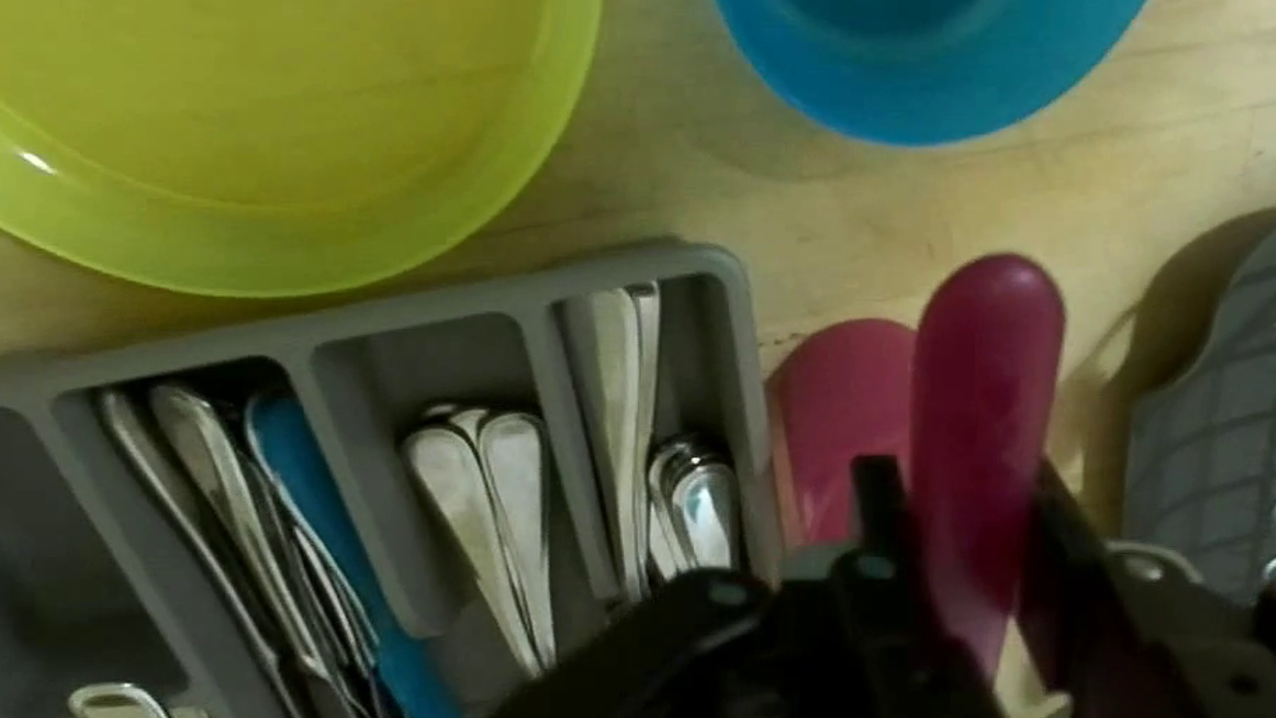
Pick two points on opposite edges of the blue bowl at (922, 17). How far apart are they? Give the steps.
Real span: about 10.2 cm
Opposite edges: (728, 26), (1126, 26)
Span in pixels = 1126 - 728 = 398 px
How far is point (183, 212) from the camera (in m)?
0.28
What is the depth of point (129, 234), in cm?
27.4
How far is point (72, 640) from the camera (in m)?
0.34
